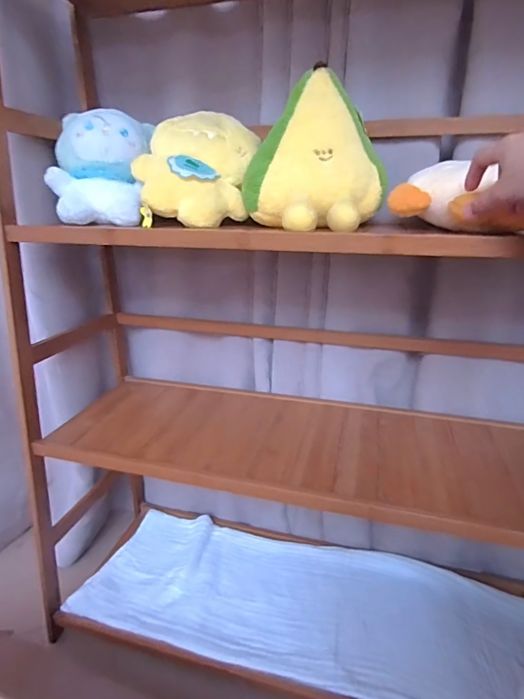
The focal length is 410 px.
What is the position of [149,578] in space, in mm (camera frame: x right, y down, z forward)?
(-227, 465, 841)

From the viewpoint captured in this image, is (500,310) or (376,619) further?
(376,619)

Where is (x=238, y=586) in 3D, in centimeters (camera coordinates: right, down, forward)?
(-4.7, 47.1, 82.4)

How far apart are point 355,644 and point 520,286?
0.66 metres

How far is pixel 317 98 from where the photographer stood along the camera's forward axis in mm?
535

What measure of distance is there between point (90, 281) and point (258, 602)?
28.12 inches

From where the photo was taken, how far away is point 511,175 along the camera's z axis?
14.61 inches

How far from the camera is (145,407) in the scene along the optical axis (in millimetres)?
808

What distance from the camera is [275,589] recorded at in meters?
0.82

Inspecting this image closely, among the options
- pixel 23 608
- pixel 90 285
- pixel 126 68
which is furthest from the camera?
pixel 23 608

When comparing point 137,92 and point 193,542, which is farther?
point 193,542

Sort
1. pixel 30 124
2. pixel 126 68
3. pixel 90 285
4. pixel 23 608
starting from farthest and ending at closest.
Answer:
1. pixel 23 608
2. pixel 90 285
3. pixel 126 68
4. pixel 30 124

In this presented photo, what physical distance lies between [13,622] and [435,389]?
1095mm

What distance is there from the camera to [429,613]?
768mm

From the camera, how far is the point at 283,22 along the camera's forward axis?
625mm

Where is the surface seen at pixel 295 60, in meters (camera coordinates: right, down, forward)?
(0.051, -0.443, 0.637)

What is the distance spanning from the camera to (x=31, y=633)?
39.24 inches

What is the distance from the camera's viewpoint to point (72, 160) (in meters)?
0.65

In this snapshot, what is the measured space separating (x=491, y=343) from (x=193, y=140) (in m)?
0.58

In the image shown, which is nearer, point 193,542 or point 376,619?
point 376,619

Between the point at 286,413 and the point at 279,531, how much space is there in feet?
1.22

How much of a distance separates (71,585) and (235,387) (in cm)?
59.9

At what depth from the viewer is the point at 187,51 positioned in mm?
704
